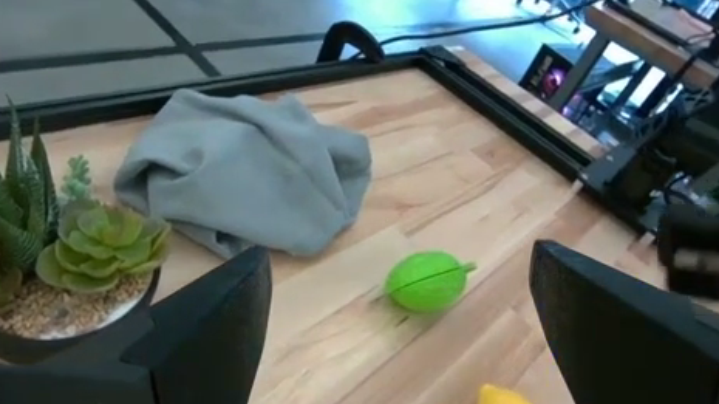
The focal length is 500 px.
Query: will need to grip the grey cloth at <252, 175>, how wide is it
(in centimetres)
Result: Around 19.6 centimetres
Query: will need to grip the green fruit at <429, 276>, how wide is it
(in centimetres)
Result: Around 5.6 centimetres
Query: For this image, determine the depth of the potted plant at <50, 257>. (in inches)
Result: Around 10.4 inches
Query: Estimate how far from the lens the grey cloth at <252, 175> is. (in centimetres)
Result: Around 40.1 centimetres
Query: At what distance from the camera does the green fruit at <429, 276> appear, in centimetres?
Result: Around 40.4 centimetres
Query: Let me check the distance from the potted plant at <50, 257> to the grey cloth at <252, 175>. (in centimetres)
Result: Around 16.5 centimetres
